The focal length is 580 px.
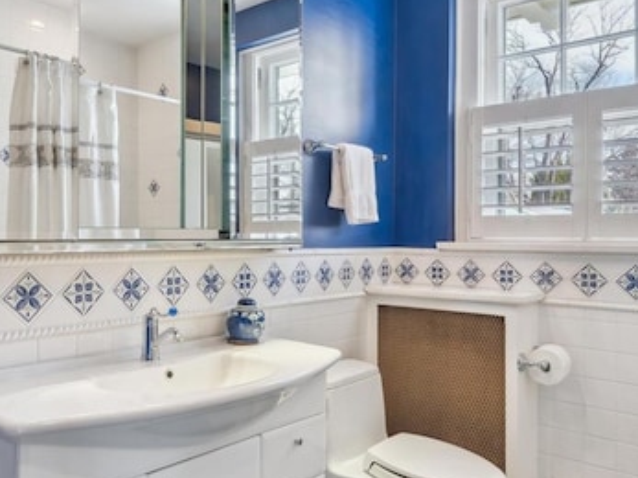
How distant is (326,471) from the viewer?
190cm

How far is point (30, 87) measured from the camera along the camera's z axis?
1344mm

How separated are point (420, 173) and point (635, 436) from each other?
1.28 m

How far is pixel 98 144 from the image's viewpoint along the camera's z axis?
1.52 metres

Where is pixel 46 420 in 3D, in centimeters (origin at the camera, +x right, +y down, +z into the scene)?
(-50, 33, 102)

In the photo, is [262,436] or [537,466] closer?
[262,436]

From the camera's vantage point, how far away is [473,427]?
2.29 m

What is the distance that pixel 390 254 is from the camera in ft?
8.71

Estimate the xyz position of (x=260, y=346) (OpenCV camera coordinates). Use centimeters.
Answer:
(-19, 34, 180)

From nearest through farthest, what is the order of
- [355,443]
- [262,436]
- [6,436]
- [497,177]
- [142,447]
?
[6,436], [142,447], [262,436], [355,443], [497,177]

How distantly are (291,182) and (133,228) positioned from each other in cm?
72

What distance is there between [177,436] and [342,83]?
1.64m

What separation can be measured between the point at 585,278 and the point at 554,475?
29.9 inches

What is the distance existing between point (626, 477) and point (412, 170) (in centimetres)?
141

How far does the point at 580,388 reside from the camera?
7.36ft

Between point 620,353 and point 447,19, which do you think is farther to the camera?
point 447,19

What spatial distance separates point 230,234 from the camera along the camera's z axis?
1.91 metres

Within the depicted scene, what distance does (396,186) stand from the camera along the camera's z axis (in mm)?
2698

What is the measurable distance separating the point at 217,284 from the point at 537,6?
1758 millimetres

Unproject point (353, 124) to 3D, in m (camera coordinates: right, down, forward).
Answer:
(0.14, -0.49, 2.46)

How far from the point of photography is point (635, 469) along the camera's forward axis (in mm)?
2134

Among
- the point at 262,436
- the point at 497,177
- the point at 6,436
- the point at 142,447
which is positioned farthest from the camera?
the point at 497,177

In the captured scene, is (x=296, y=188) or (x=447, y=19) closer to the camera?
(x=296, y=188)
